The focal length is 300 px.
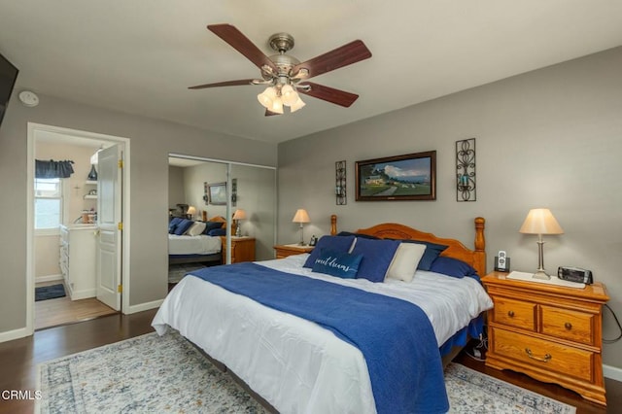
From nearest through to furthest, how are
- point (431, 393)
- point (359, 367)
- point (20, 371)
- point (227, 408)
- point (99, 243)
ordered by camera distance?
1. point (359, 367)
2. point (431, 393)
3. point (227, 408)
4. point (20, 371)
5. point (99, 243)

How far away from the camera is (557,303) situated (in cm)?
219

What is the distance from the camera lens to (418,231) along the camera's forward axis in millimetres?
3428

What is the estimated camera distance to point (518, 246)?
2.76 meters

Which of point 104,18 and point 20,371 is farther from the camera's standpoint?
point 20,371

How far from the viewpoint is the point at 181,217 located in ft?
14.3

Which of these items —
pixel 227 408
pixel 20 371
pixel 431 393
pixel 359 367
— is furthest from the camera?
pixel 20 371

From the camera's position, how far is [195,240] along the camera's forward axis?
4.60m

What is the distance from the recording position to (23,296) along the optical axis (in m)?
3.07

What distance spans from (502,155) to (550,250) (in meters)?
0.96

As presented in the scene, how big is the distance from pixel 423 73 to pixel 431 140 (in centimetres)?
89

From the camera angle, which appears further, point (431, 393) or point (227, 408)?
point (227, 408)

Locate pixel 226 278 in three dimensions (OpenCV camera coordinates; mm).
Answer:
(-702, 597, 2467)

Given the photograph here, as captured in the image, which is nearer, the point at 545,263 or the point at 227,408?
the point at 227,408

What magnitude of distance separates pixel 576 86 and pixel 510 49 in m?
0.73

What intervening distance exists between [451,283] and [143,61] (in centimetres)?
320

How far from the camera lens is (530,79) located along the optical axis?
107 inches

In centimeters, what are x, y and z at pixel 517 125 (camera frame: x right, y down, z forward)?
(195, -77, 279)

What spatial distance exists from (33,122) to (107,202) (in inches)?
50.5

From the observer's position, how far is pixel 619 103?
232 centimetres

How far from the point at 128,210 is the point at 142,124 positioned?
3.71 ft

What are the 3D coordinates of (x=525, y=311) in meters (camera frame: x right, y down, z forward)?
(1.70, 0.83, 2.34)

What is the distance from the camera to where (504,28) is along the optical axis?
2064 millimetres
